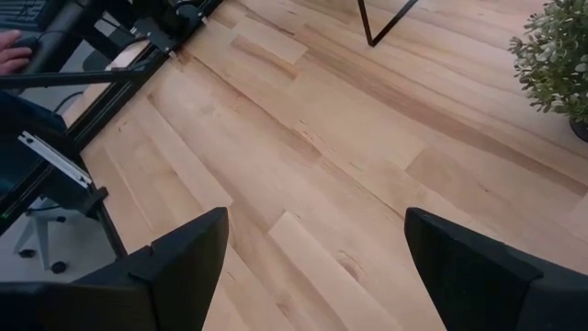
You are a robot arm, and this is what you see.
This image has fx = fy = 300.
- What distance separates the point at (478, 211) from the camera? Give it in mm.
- 325 millimeters.
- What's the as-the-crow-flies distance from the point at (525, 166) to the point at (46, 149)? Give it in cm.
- 79.4 centimeters.
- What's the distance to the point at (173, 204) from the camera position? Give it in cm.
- 49.9 centimeters.
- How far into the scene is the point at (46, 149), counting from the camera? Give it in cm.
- 59.1 centimeters.
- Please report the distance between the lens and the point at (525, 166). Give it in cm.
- 32.5 centimeters.
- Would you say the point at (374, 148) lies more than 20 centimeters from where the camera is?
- Yes.
